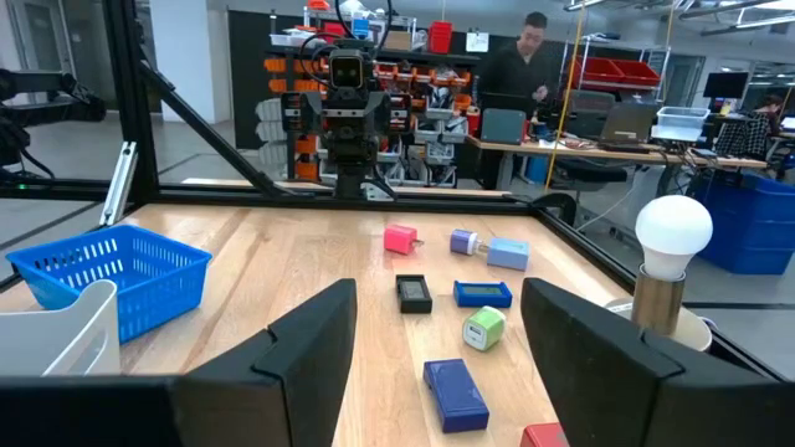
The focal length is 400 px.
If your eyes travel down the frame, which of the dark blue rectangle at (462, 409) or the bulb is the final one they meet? the dark blue rectangle
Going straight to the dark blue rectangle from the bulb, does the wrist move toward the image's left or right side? left
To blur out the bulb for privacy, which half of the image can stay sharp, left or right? left
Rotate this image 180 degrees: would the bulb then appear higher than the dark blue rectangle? no
